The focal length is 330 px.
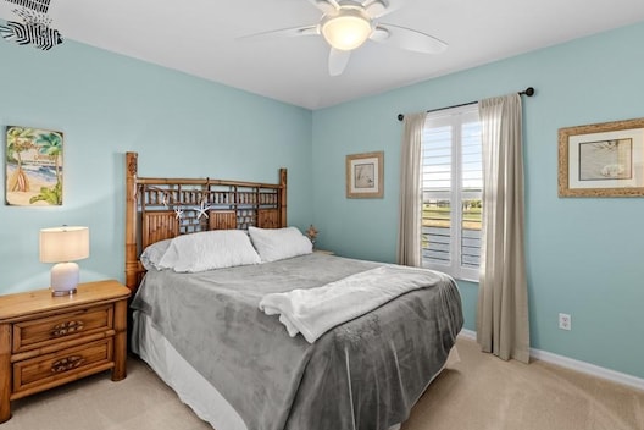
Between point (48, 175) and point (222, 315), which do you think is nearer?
point (222, 315)

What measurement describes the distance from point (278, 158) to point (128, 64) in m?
1.86

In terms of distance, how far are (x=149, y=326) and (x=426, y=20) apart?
3.10 m

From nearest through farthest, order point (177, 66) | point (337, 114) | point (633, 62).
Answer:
1. point (633, 62)
2. point (177, 66)
3. point (337, 114)

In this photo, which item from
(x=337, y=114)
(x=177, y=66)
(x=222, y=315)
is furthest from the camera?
(x=337, y=114)

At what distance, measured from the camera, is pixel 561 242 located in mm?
2718

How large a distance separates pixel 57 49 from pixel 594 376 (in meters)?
4.87

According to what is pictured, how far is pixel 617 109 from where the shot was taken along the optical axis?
2448 mm

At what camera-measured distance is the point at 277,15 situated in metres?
2.25

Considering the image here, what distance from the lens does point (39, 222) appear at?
8.19ft

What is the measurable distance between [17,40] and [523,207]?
13.3 ft

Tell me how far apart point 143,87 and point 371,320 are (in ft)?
9.40

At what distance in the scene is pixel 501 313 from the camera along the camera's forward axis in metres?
2.86

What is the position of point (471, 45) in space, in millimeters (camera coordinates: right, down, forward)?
(1231, -1394, 2705)

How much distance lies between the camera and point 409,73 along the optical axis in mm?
3303

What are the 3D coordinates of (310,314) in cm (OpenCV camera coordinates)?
(-6, 47, 158)

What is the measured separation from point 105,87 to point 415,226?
3.17 metres

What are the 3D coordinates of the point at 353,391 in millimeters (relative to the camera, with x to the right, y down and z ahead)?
(140, 793, 1502)

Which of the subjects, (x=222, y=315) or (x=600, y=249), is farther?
(x=600, y=249)

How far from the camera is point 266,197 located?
411cm

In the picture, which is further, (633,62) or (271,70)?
(271,70)

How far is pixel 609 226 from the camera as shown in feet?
8.23

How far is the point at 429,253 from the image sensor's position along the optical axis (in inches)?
138
